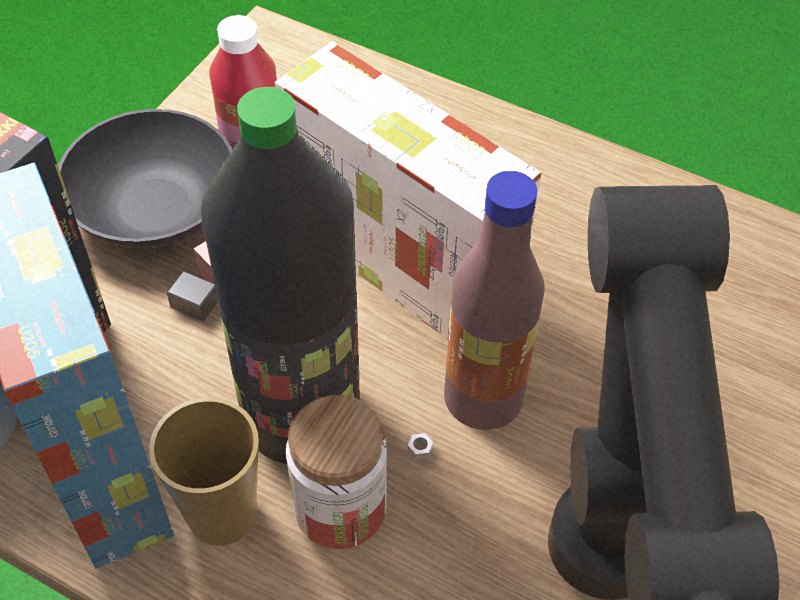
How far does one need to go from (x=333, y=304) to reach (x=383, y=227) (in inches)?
6.83

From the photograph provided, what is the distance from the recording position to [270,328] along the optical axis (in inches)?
26.66

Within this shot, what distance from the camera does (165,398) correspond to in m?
0.85

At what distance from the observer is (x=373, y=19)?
234.8 cm

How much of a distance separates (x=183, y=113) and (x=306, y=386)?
1.109 feet

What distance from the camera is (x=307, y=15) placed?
2.35 meters

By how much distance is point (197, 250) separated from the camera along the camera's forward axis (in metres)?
0.89

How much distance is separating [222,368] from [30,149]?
232mm

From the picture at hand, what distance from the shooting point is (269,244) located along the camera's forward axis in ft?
2.04

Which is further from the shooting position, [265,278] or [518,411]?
[518,411]

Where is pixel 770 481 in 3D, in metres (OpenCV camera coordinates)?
(0.265, 0.130, 0.812)

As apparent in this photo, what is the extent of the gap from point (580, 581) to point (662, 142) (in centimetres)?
153.1

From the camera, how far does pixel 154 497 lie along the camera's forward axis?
0.73m

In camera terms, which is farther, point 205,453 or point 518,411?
point 518,411

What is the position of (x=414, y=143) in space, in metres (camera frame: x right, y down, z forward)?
(0.010, -0.108, 0.784)

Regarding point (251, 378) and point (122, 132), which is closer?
point (251, 378)

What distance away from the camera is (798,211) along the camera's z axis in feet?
6.72
